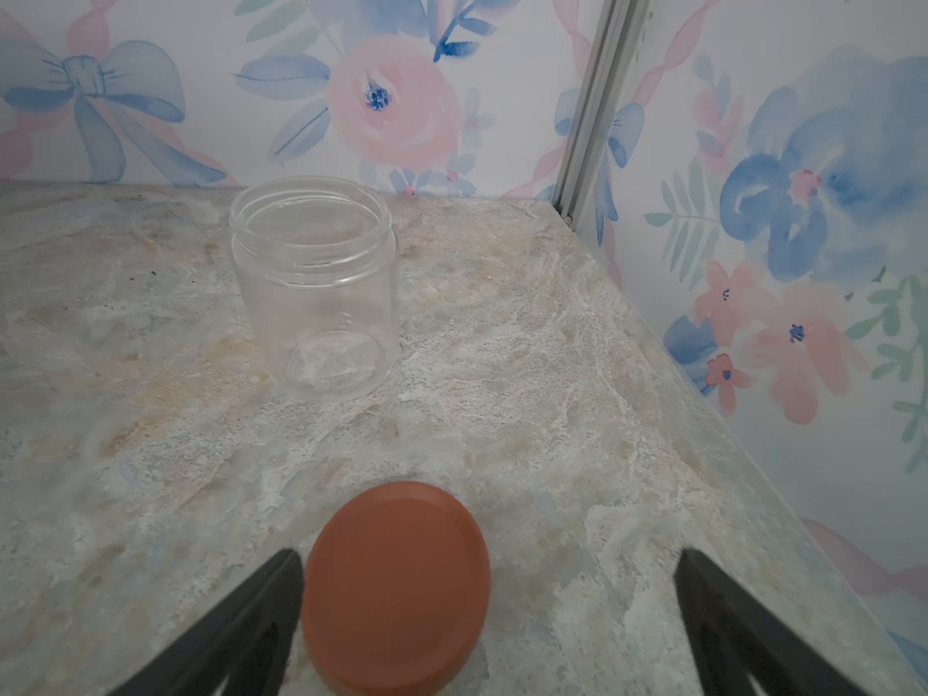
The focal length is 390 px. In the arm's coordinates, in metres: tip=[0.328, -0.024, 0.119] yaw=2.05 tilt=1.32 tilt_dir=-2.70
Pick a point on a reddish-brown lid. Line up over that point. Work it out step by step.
Reddish-brown lid: pixel (398, 564)
Where the gripper would land: (459, 673)
Offset right in the picture ≈ -0.032 m
Offset up in the picture ≈ 0.034 m
Picture right, in the arm's axes = (cos(yaw), sin(yaw)) = (cos(2.05), sin(2.05)) = (-0.461, 0.887)
Picture up, in the arm's axes = (-sin(yaw), cos(yaw)) = (-0.887, -0.461)
Move = offset right × picture right + offset up × picture up = -0.032 × (-0.461, 0.887) + 0.034 × (-0.887, -0.461) = (-0.015, -0.044) m
Target = tip + move = (0.328, -0.024) + (-0.015, -0.044) = (0.313, -0.068) m
Distance to move = √((-0.015)² + (-0.044)²) = 0.046 m
Lined up before the move (within 0.02 m)? 0.046 ≥ 0.02, so no
